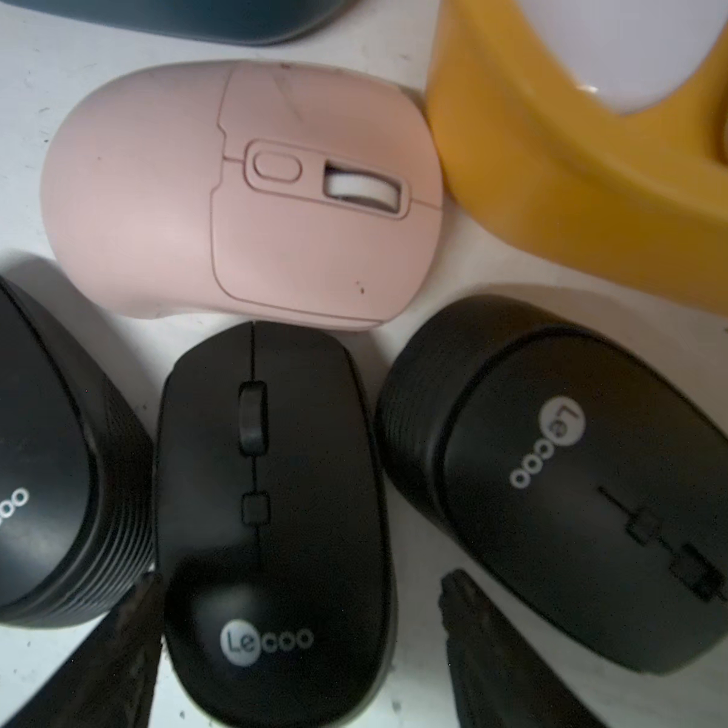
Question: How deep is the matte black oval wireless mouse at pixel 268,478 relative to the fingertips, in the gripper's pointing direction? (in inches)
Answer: 0.4 inches

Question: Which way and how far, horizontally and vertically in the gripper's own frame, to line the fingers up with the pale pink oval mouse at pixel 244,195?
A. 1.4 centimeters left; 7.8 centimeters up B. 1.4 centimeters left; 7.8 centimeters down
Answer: A

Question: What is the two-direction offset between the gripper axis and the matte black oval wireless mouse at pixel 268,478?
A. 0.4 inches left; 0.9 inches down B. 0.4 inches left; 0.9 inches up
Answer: B

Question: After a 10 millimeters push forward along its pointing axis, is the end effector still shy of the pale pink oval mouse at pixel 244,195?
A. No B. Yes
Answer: B

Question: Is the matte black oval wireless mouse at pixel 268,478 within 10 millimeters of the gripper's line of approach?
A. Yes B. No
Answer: B

